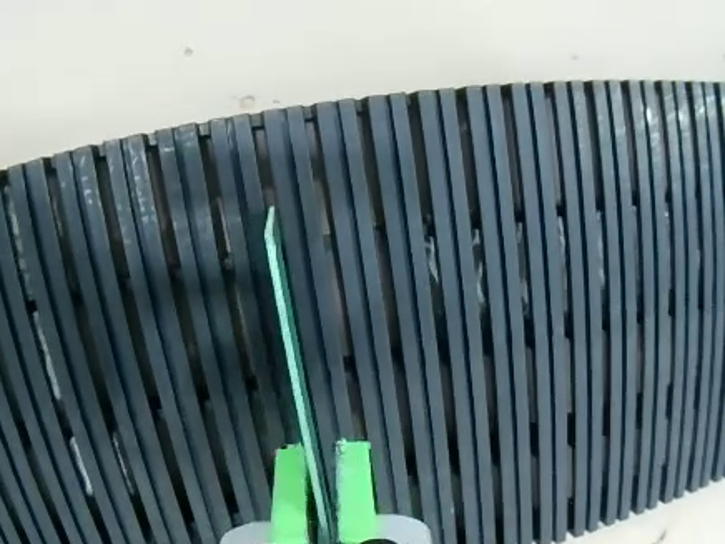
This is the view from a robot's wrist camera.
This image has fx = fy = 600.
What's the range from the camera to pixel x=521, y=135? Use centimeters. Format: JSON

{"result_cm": 18.9}

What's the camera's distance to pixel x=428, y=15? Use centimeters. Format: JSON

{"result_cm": 19.7}

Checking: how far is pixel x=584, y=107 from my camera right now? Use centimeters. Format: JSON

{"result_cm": 19.1}

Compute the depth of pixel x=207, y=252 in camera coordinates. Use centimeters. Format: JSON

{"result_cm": 17.5}

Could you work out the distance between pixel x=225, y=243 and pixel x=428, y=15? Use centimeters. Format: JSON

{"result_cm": 10.5}

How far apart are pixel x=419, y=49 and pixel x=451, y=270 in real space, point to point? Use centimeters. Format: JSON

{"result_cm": 7.8}

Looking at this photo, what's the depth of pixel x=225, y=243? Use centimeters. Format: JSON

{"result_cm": 17.9}

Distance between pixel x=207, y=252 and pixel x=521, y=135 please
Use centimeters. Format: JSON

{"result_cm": 10.6}

